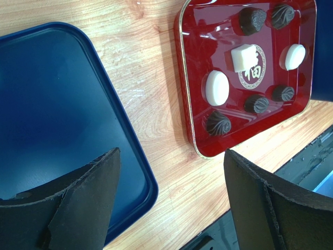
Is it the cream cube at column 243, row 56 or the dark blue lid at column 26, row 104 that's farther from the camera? The cream cube
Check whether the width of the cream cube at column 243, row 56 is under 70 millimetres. Yes
